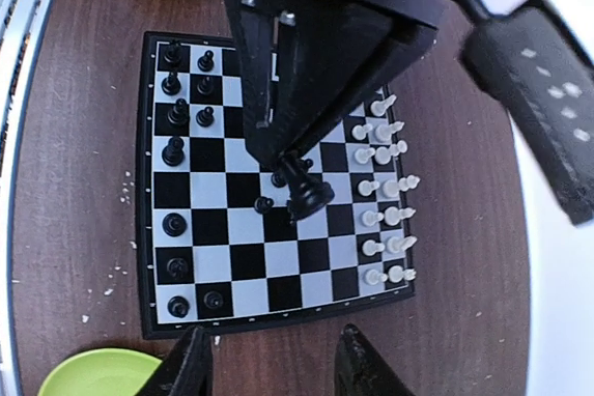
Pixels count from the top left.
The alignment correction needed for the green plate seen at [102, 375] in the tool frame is 14.1 cm left and 17.7 cm down.
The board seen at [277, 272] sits 21.4 cm from the gripper's fingertips.
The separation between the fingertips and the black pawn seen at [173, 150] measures 20.0 cm.
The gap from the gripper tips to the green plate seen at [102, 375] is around 23.8 cm.
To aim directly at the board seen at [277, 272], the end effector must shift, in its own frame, down.
